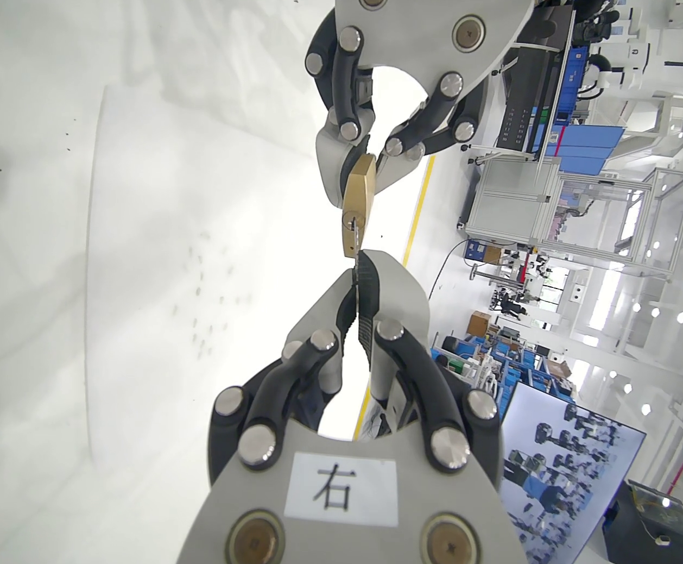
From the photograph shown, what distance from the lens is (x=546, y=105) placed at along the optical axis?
7.176ft

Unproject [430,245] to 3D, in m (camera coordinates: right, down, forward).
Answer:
(0.933, -0.380, 2.618)

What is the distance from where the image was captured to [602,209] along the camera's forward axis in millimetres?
2509

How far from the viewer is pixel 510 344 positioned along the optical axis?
607.8 cm

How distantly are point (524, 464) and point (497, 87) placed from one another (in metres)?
3.94

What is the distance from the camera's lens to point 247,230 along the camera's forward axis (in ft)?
0.83

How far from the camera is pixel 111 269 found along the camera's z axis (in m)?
0.18

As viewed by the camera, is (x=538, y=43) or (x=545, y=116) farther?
(x=538, y=43)

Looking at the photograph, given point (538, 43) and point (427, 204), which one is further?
point (538, 43)

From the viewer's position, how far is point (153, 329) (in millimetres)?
216

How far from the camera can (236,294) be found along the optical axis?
264 millimetres

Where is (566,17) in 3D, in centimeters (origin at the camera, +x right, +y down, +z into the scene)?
(255.8, -299.1, 233.9)

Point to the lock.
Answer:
(356, 195)

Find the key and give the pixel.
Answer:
(352, 240)

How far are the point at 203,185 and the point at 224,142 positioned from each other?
41 mm

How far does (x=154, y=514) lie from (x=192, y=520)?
0.209ft

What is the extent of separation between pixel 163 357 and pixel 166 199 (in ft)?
0.45

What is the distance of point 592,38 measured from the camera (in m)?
2.48
